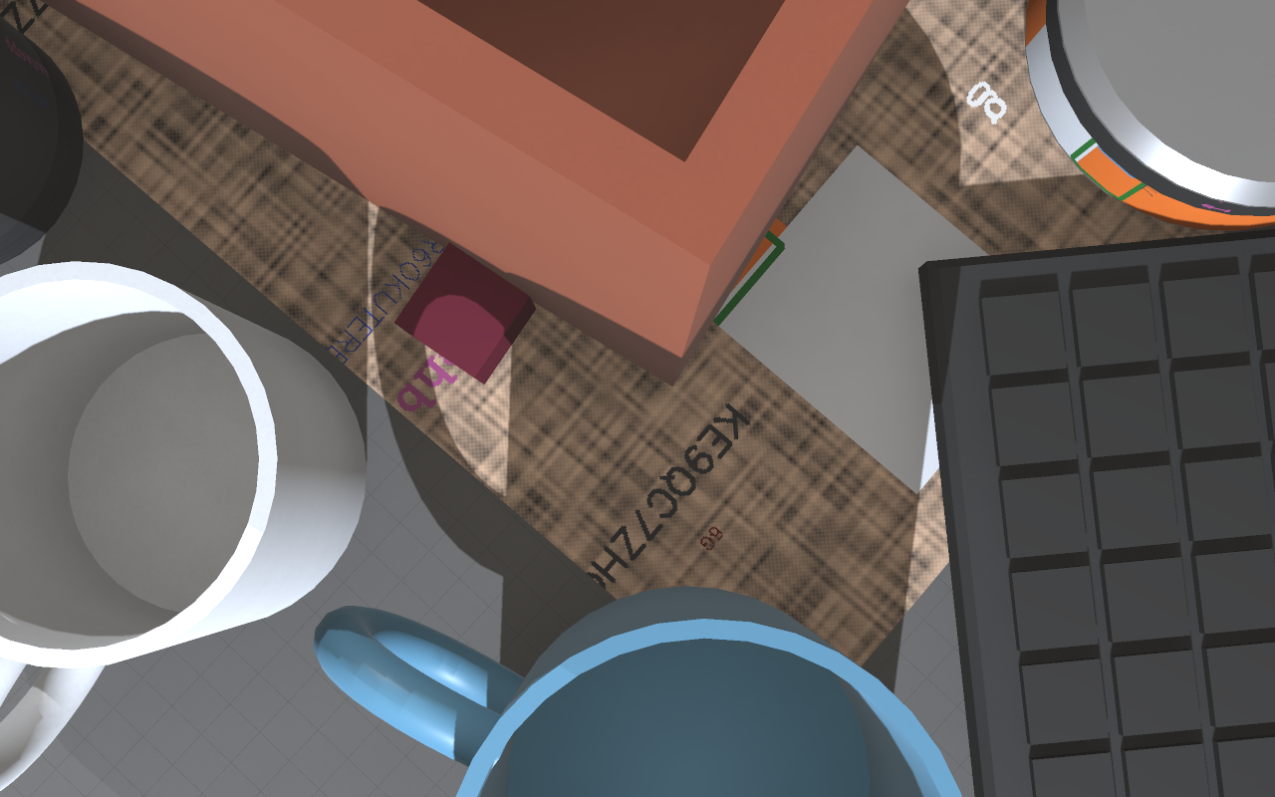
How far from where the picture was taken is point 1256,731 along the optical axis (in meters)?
0.32

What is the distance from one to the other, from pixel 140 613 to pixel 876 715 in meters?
0.15

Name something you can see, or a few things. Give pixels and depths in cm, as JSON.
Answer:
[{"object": "mug", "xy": [643, 704], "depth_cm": 32.5}]

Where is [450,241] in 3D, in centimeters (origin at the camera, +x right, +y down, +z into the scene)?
(-3.8, -3.2, 31.4)

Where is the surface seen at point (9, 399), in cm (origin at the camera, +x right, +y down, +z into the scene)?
(-11.9, 0.0, 29.1)

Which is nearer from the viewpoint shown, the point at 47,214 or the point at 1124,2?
the point at 1124,2

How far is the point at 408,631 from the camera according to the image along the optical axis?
29.6cm

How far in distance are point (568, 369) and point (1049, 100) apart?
0.387ft

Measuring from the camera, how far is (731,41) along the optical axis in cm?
33.6

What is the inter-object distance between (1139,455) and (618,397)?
110 millimetres

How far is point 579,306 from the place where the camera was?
0.29 meters

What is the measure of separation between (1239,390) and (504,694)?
0.535 ft

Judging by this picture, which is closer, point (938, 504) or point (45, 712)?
point (45, 712)

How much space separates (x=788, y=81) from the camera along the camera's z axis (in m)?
0.17

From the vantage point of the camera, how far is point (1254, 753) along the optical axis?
0.31m

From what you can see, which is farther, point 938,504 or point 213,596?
point 938,504

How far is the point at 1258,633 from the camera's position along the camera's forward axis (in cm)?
31.6

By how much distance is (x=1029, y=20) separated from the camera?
331 mm
